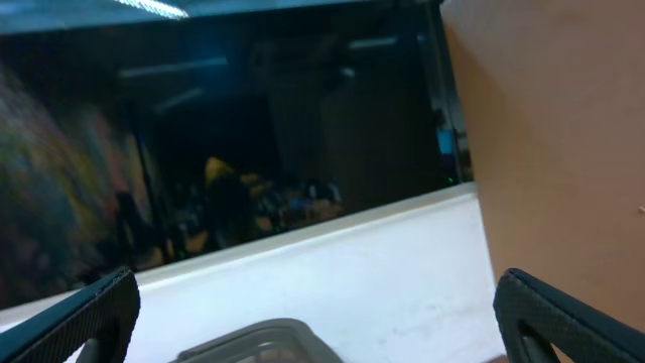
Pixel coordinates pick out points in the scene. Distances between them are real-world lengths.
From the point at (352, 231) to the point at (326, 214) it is 0.071 m.
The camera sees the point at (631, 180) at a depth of 0.420 m.
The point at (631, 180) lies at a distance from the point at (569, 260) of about 0.170 m.
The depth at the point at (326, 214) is 0.676 m.
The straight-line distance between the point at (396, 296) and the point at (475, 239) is 0.212 m.
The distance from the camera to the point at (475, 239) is 0.697 m.
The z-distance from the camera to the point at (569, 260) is 0.529 m.
